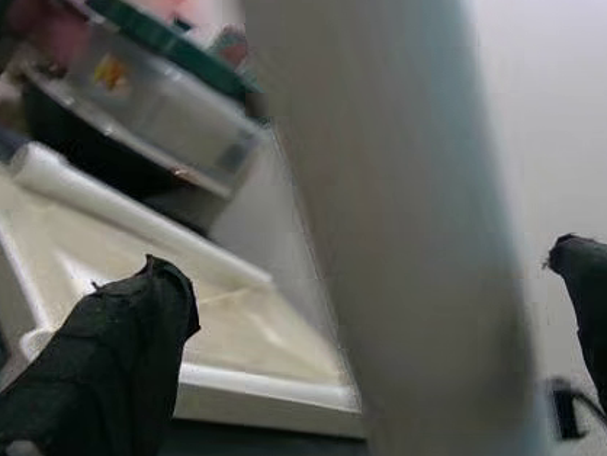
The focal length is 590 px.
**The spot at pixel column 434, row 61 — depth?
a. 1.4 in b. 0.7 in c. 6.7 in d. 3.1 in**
d

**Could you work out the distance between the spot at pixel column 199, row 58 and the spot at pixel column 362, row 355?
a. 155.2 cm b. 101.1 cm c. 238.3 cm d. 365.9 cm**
b

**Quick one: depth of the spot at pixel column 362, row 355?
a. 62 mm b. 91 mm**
b

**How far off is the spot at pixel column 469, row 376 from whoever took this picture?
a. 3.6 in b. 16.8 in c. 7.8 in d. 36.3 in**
a

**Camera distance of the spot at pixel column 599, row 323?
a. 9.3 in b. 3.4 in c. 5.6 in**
b

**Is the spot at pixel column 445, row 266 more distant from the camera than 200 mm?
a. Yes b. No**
b

